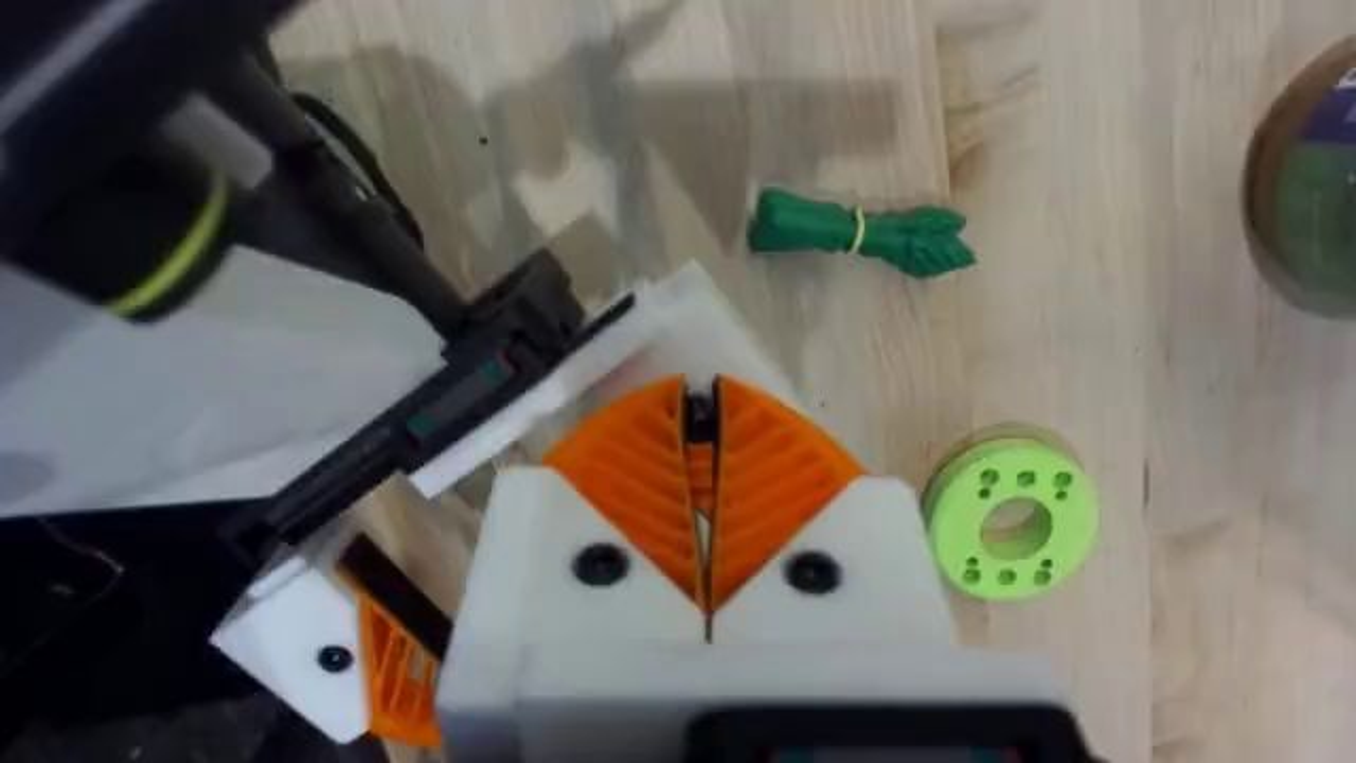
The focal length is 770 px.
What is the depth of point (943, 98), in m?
0.353
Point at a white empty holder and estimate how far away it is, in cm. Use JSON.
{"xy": [634, 338], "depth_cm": 18.4}
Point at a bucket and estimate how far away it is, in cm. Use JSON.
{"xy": [1312, 191], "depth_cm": 32.6}
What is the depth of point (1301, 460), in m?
0.419
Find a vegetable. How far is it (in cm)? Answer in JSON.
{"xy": [863, 229], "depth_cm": 34.4}
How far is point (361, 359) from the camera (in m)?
0.160
